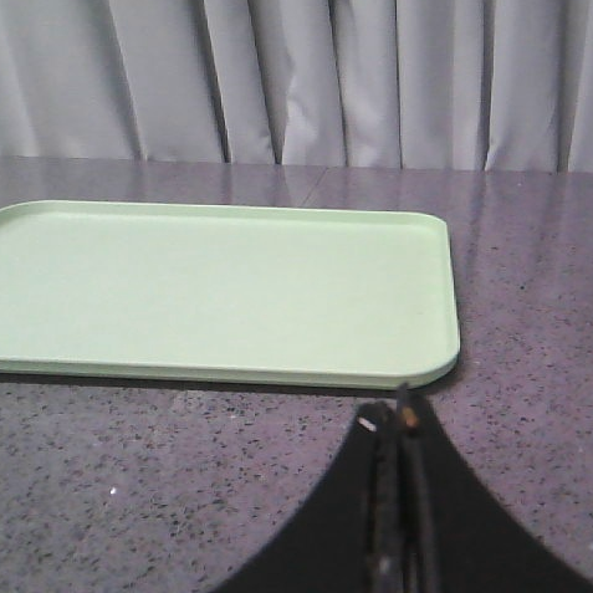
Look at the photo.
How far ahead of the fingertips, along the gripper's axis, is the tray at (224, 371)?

Still 16.1 cm.

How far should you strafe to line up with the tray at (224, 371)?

It's 8.0 cm left.

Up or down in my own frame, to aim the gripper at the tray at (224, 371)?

Move the gripper down.

